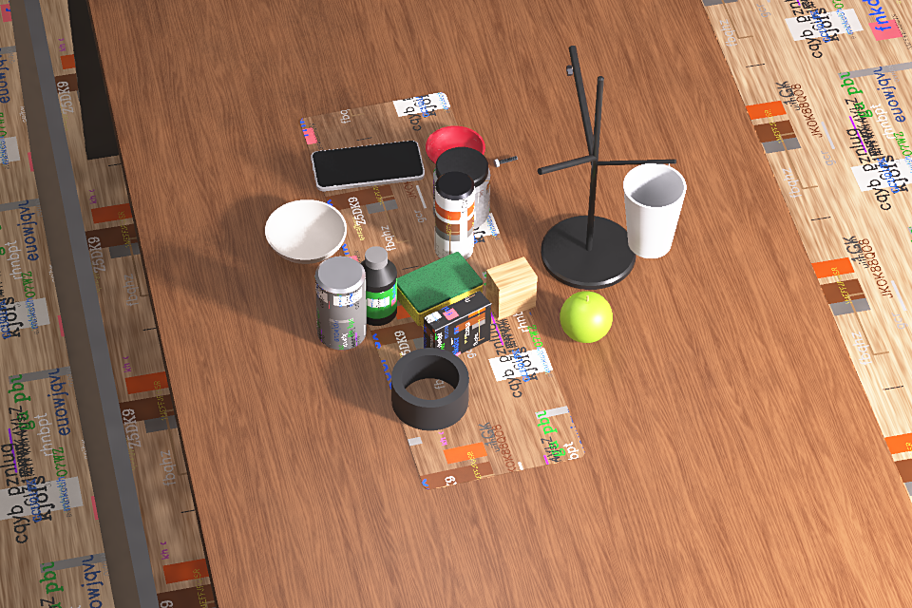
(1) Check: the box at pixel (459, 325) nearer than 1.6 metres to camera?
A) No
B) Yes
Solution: A)
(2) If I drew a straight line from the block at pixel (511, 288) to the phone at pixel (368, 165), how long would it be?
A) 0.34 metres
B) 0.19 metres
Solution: A)
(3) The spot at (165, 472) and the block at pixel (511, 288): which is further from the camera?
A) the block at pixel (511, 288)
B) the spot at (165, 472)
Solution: B)
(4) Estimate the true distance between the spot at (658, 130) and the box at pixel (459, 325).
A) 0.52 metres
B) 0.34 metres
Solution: A)
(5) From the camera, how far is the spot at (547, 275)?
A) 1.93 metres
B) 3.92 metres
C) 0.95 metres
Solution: B)
